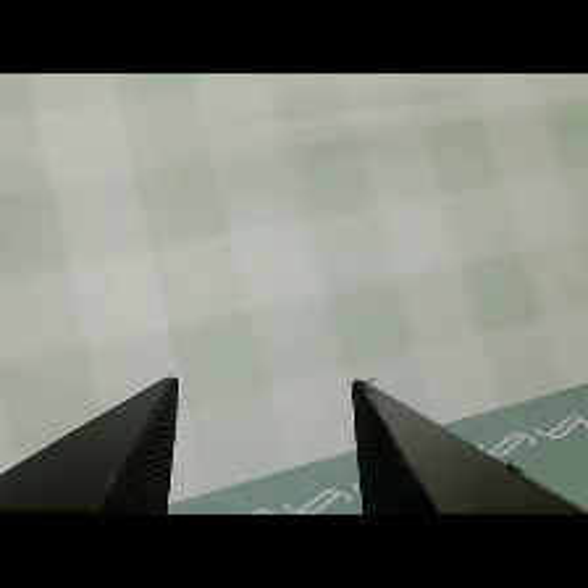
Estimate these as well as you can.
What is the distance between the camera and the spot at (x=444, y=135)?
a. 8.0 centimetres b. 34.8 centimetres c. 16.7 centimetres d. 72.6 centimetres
b
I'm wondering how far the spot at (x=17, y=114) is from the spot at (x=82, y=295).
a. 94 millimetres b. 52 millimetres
a
